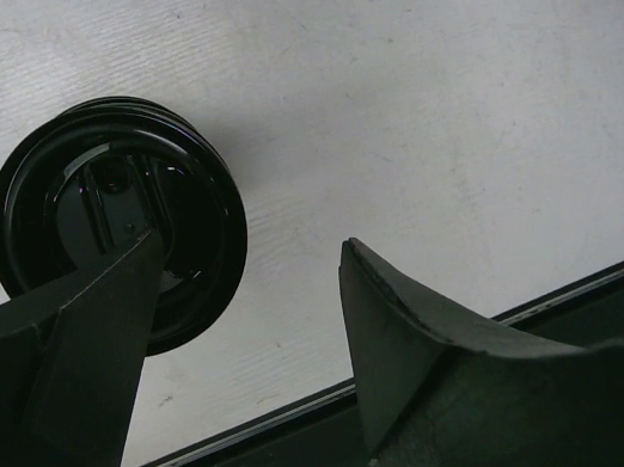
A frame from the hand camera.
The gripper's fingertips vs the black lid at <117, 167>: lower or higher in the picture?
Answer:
The gripper's fingertips are lower in the picture.
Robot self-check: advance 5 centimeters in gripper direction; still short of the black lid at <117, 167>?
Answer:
no
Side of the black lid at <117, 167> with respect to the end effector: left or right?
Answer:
I'd say left.
